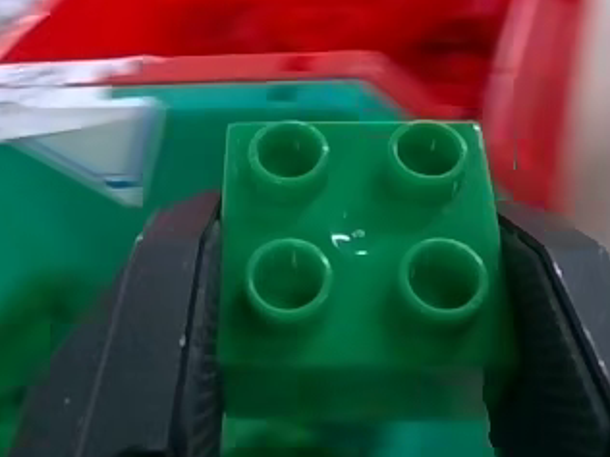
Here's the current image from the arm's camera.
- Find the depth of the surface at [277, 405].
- 8.7 cm
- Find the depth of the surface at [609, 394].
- 6.2 cm
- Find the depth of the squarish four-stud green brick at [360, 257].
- 8.5 cm
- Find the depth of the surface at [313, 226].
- 8.7 cm
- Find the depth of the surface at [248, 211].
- 8.9 cm
